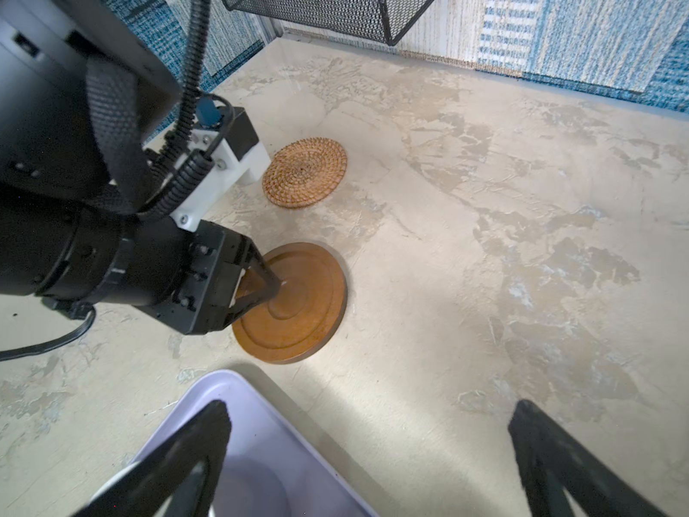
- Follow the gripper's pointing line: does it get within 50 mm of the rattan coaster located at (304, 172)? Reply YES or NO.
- NO
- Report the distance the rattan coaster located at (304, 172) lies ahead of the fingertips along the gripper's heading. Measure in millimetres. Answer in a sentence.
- Ignoring sideways offset, the rattan coaster located at (304, 172) is ahead of the fingertips along the approach axis by 294 mm.
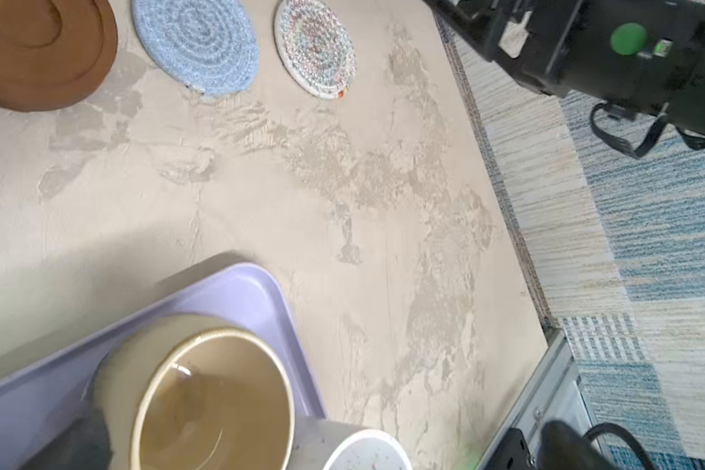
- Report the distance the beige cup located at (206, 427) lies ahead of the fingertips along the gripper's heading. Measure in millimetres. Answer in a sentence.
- Ignoring sideways offset, the beige cup located at (206, 427) is ahead of the fingertips along the approach axis by 118 mm.
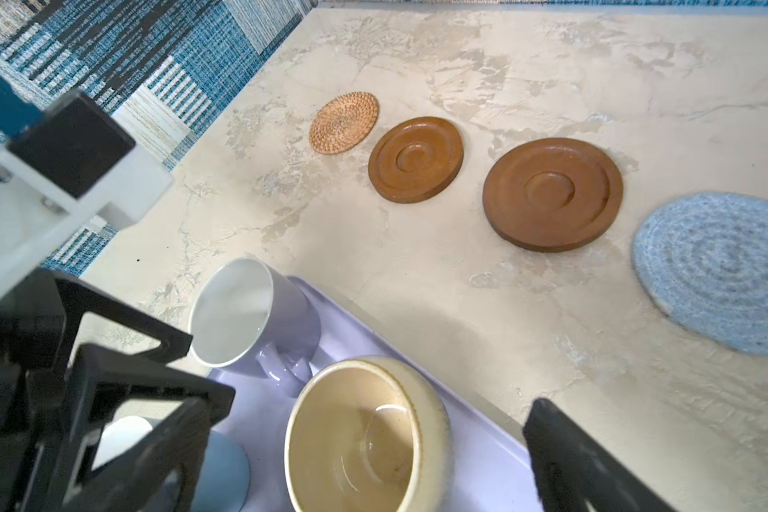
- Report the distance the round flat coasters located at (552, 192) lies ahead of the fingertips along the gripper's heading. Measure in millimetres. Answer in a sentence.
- Ignoring sideways offset, the round flat coasters located at (552, 192) are ahead of the fingertips along the approach axis by 220 mm.
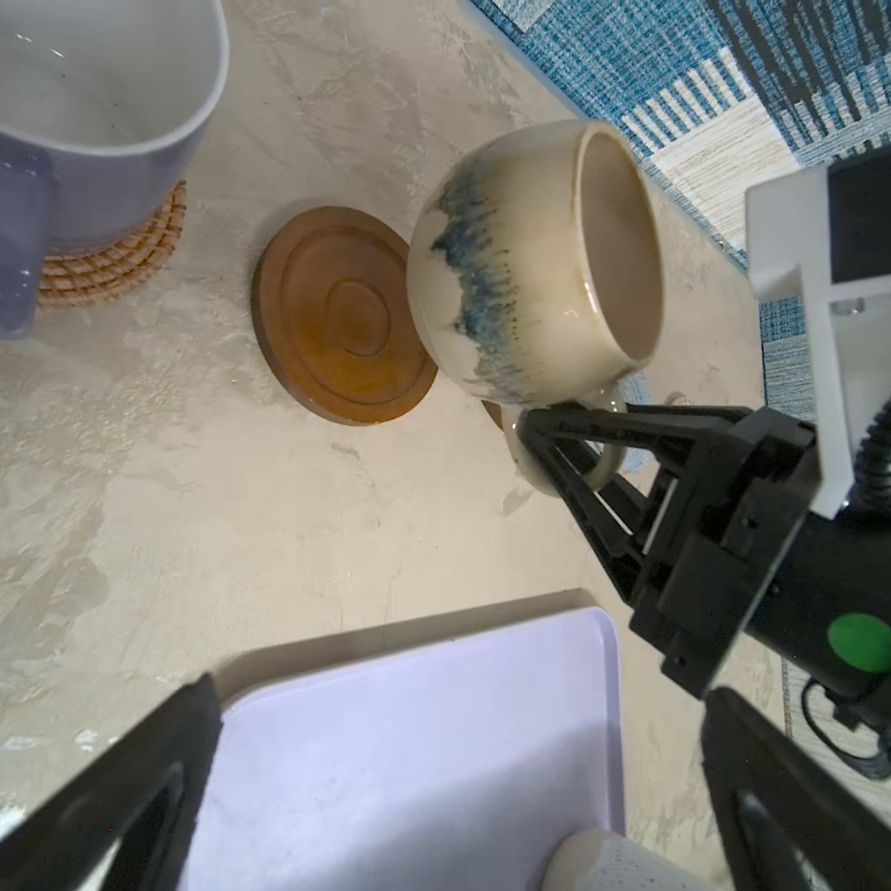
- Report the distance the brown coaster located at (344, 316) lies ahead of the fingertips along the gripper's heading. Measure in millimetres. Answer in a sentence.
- Ignoring sideways offset, the brown coaster located at (344, 316) is ahead of the fingertips along the approach axis by 199 mm.
